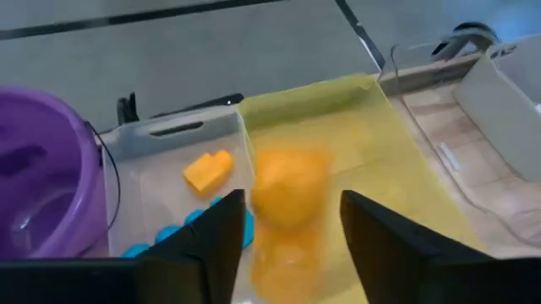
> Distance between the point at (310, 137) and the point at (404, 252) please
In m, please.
0.324
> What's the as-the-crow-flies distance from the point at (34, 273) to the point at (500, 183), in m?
0.500
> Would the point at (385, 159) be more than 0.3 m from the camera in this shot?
yes
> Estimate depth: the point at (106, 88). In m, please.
1.403
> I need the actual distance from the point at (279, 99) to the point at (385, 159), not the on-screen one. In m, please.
0.169
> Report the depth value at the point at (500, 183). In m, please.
0.386
